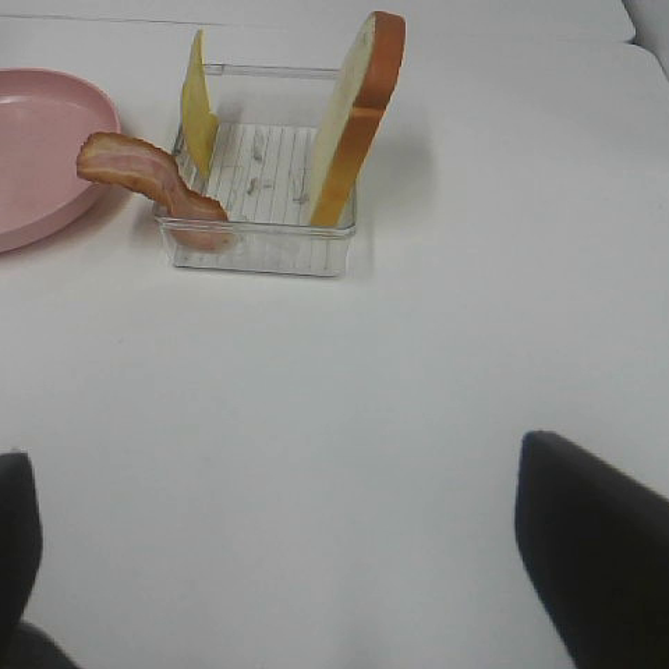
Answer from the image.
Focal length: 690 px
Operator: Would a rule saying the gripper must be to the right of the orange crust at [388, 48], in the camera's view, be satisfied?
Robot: no
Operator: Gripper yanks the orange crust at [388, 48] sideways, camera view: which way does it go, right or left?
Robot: left
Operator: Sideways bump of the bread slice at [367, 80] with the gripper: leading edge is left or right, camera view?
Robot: right
